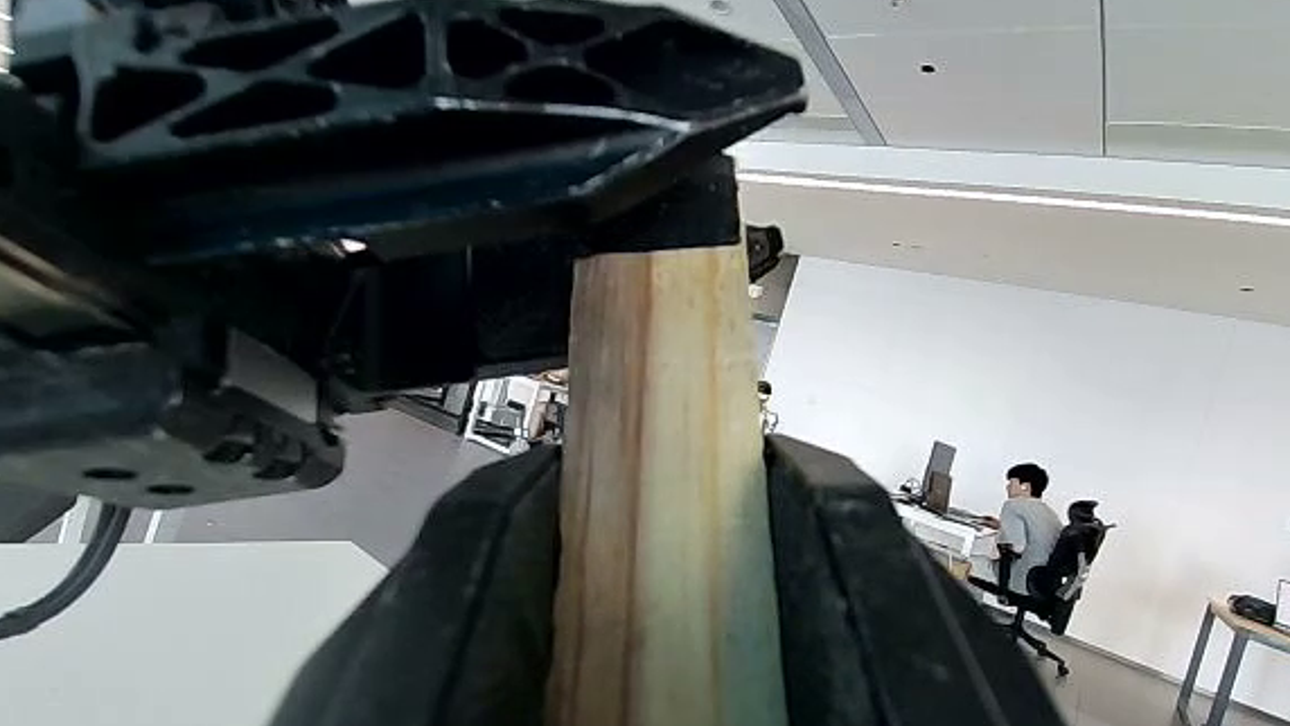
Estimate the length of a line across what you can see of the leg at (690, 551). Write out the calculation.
True size ≈ 2.5 cm
Opposite edges: (562, 551), (770, 551)
Size in the image = 770 − 562 = 208 px
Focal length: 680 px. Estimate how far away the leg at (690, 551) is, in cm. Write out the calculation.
Depth = focal length × true size / size in the image = 680 × 2.5 / 208 = 8.2 cm
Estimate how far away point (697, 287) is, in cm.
8.7
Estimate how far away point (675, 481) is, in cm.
8.4
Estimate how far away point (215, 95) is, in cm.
7.5
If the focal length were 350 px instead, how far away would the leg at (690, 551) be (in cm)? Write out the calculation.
Depth = focal length × true size / size in the image = 350 × 2.5 / 208 = 4.2 cm
